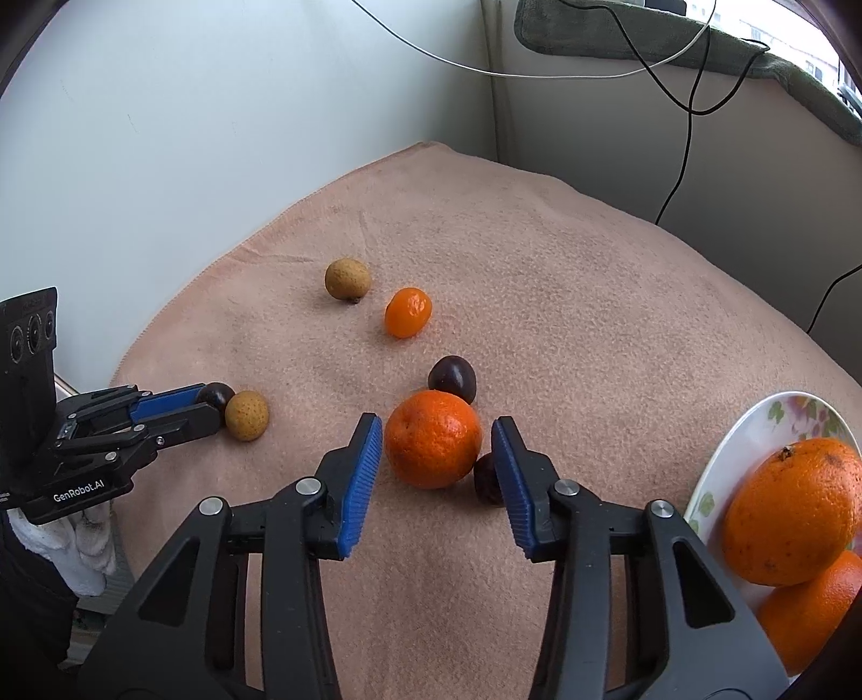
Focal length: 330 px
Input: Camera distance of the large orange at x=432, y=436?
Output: Somewhere near 11.9 cm.
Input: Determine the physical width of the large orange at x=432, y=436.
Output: Around 3.8 cm across.
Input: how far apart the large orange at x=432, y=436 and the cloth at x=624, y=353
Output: About 11.3 cm, straight-line.
